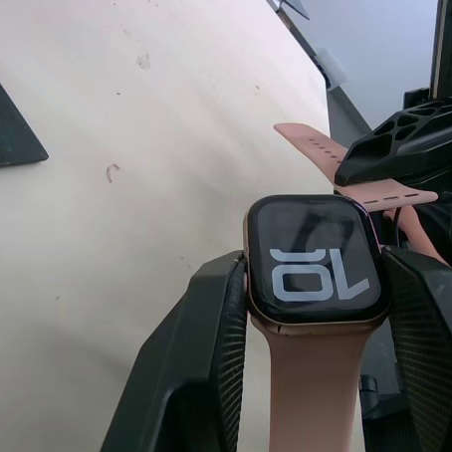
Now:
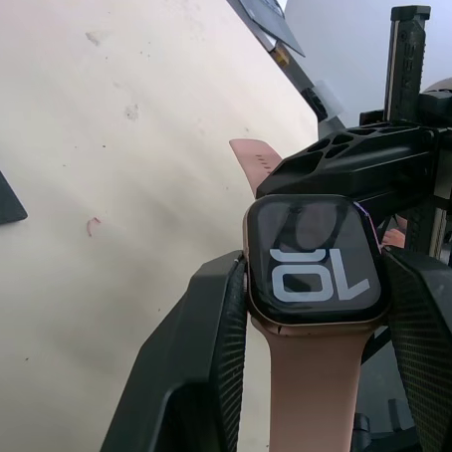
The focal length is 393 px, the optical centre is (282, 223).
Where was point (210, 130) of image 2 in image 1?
[224, 87]
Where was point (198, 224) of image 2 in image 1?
[219, 177]
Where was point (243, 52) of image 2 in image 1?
[251, 10]
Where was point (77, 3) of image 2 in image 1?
out of view
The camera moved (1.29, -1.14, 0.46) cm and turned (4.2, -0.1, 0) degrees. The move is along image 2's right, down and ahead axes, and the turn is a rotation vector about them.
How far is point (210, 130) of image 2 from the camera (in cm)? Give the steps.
Same point in image 1: (224, 87)
Lens distortion: small
Corrected for the turn = (224, 87) rotated by (-4.2, 0.1, 0) degrees = (226, 119)
Shift in x = 226 - 210 = 16 px
Pixels from centre = 226 - 282 = -56 px
Depth = (focal length × move right - pixels from centre × move ahead) / shift = (393 × 1.29 - (-56) × 0.46) / 16 = (506.97 - (-25.76)) / 16 = 532.73 / 16 = 33.3 cm
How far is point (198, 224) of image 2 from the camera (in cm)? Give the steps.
Same point in image 1: (219, 177)
Lens distortion: small
Corrected for the turn = (219, 177) rotated by (-4.2, 0.1, 0) degrees = (220, 206)
Shift in x = 220 - 198 = 22 px
Pixels from centre = 220 - 282 = -62 px
Depth = (focal length × move right - pixels from centre × move ahead) / shift = (393 × 1.29 - (-62) × 0.46) / 22 = (506.97 - (-28.52)) / 22 = 535.49 / 22 = 24.3 cm
